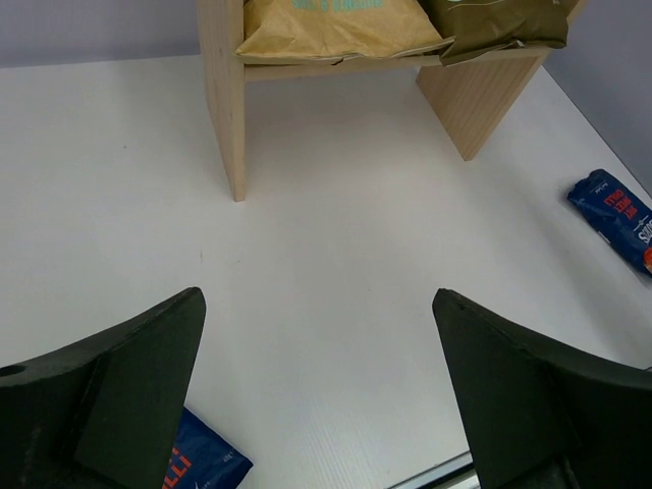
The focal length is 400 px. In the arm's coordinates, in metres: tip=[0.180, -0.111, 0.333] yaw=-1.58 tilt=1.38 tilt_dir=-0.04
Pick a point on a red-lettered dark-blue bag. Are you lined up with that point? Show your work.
Red-lettered dark-blue bag: pixel (205, 463)
Spot straight below the gripper: (274, 411)
Error right in the picture ~ -0.065 m
Error up in the picture ~ -0.052 m
Picture right, in the arm's axes = (cos(yaw), sin(yaw)) = (cos(-1.58), sin(-1.58)) = (-0.009, -1.000)
Picture up, in the arm's axes = (-sin(yaw), cos(yaw)) = (1.000, -0.009)
Move = error right * picture right + error up * picture up = -0.065 * (-0.009, -1.000) + (-0.052) * (1.000, -0.009) = (-0.051, 0.065) m
Goal = tip + move = (0.180, -0.111) + (-0.051, 0.065) = (0.129, -0.046) m
Distance to move = sqrt((-0.051)**2 + 0.065**2) = 0.083 m
Lined up (within 0.02 m)? 0.083 >= 0.02, so no
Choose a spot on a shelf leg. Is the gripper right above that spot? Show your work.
Shelf leg: pixel (220, 15)
Spot straight below the gripper: (274, 411)
Error right in the picture ~ -0.082 m
Error up in the picture ~ 0.289 m
Picture right, in the arm's axes = (cos(yaw), sin(yaw)) = (cos(-1.58), sin(-1.58)) = (-0.009, -1.000)
Picture up, in the arm's axes = (-sin(yaw), cos(yaw)) = (1.000, -0.009)
Move = error right * picture right + error up * picture up = -0.082 * (-0.009, -1.000) + 0.289 * (1.000, -0.009) = (0.290, 0.079) m
Goal = tip + move = (0.180, -0.111) + (0.290, 0.079) = (0.470, -0.032) m
Distance to move = sqrt(0.290**2 + 0.079**2) = 0.301 m
Lined up (within 0.02 m)? 0.301 >= 0.02, so no
